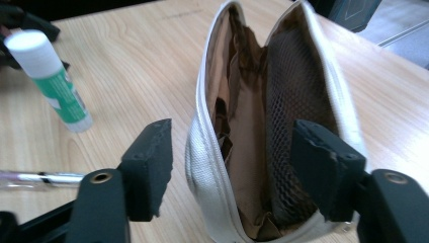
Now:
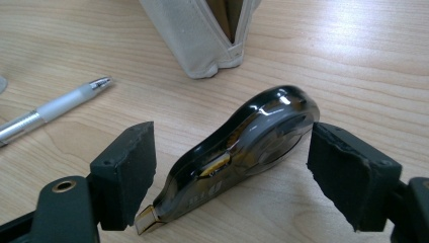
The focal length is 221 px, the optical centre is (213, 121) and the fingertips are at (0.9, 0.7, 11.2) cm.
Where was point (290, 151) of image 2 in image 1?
out of view
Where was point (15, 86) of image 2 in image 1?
[93, 132]
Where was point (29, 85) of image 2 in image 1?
[102, 138]
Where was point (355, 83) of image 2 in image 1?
out of view
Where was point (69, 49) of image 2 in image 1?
[145, 122]
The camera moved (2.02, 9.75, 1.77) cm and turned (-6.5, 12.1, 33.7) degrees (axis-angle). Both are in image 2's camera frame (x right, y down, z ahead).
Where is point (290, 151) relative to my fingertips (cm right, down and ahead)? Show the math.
Same point in image 1: out of view, so can't triangulate
Depth ≈ 11.9 cm
Right of the camera = (x − centre x) × depth ÷ focal length = (290 − 213) × 11.9 ÷ 221 = 4.1 cm
Down from the camera = (y − centre y) × depth ÷ focal length = (151 − 121) × 11.9 ÷ 221 = 1.6 cm
From the fingertips = (right, down, depth) − fingertips = (4.1, 1.6, 11.9) − (0.9, 0.7, 11.2) = (3.2, 0.9, 0.7) cm
Between the fingers? maybe
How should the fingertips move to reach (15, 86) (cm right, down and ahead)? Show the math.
Same point in image 1: (93, 132)
Lens distortion: small
With the camera's turn undone = (93, 132) rotated by (6.5, -12.1, -33.7) degrees = (53, 195)
Parallax in y = 195 − 86 = 109 px
Pixels from centre = 195 − 121 = 74 px
Depth = (focal length × move down − pixels from centre × move ahead) ÷ parallax = (221 × 9.75 − 74 × 1.77) ÷ 109 = (2154.75 − 130.98) ÷ 109 = 2023.77 ÷ 109 = 18.6 cm
Right of the camera ≈ -16.9 cm
Down from the camera ≈ -2.9 cm
From the fingertips = (right, down, depth) − fingertips = (-16.9, -2.9, 18.6) − (0.9, 0.7, 11.2) = (-17.8, -3.6, 7.4) cm
Between the fingers? no
